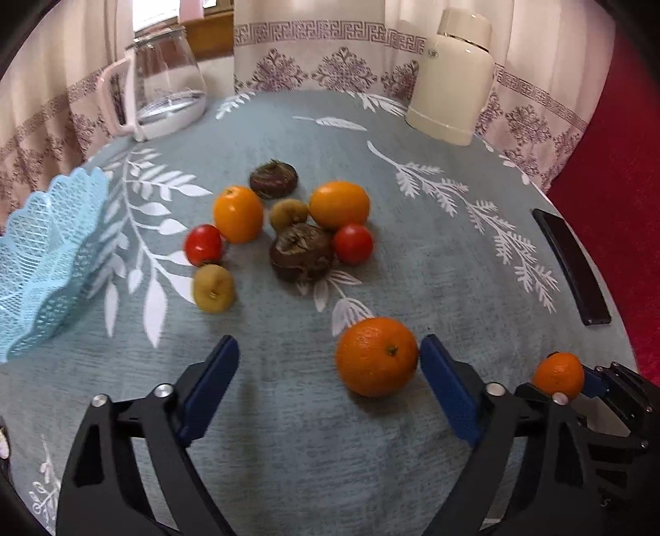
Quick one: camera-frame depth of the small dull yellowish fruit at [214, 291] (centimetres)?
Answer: 13 cm
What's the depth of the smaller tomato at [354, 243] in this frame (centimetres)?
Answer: 15 cm
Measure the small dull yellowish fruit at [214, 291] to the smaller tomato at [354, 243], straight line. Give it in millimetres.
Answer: 86 mm
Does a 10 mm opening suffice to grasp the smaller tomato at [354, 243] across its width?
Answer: no
